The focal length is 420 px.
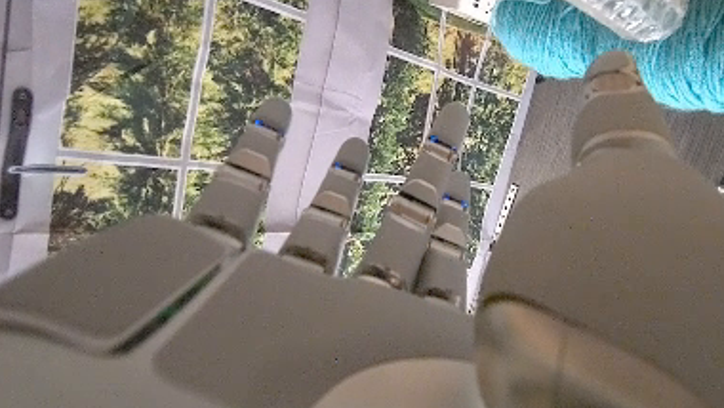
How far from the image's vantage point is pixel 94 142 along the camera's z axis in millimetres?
504

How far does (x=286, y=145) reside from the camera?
62.6 centimetres

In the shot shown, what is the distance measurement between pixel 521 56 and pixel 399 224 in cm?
37.0

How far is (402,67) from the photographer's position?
0.710m

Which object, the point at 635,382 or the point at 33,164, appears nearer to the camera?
the point at 635,382

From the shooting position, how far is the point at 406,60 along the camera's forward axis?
0.710m

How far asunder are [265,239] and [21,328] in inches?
23.97

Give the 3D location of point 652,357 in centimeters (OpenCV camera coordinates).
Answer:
(3.1, 1.5, 4.1)

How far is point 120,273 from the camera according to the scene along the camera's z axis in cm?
7.0

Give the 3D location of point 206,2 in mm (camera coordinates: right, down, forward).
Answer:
(-168, -211, 505)

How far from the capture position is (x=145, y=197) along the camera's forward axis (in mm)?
551

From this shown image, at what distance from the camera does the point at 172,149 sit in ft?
1.795

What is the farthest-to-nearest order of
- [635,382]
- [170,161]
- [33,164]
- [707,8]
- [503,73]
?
[503,73] → [170,161] → [33,164] → [707,8] → [635,382]

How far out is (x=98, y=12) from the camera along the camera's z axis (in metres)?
0.462

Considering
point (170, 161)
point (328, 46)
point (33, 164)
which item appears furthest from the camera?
point (328, 46)

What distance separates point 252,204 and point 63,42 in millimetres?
436

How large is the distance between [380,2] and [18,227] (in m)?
0.500

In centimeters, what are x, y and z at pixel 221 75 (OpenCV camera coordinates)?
(-16.2, -14.6, 54.4)

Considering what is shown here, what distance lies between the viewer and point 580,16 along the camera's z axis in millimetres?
349

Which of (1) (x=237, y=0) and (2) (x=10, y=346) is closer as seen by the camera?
(2) (x=10, y=346)

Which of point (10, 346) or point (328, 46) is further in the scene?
point (328, 46)

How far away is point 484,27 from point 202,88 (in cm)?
54.9

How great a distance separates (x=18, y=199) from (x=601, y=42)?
57.5cm
